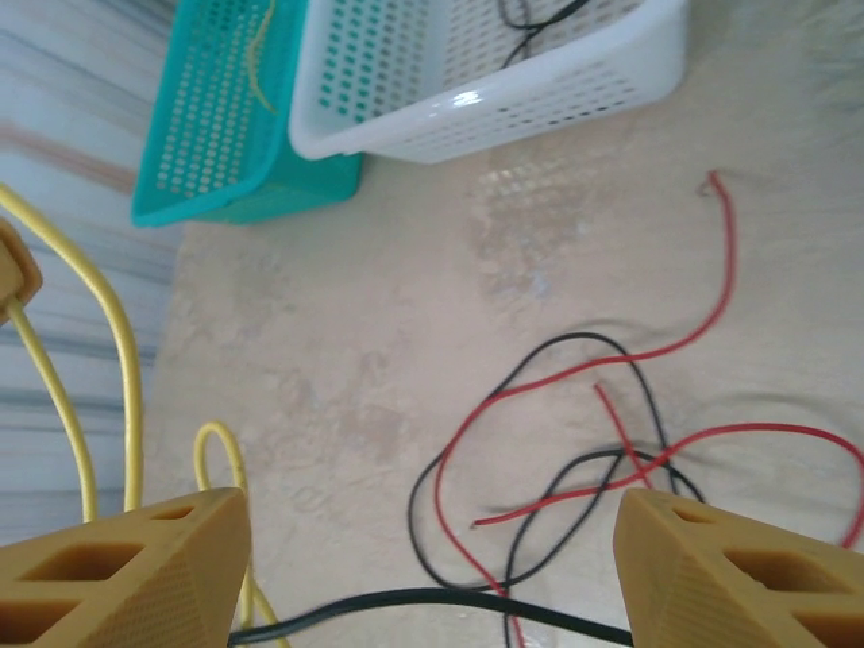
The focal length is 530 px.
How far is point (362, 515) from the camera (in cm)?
39.2
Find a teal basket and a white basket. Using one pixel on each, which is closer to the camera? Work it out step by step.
Teal basket: at (220, 162), depth ≈ 59.1 cm
White basket: at (402, 80), depth ≈ 41.6 cm
Depths: 41.6 < 59.1
Closer: white basket
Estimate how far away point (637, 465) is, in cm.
27.2
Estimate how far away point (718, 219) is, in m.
0.275
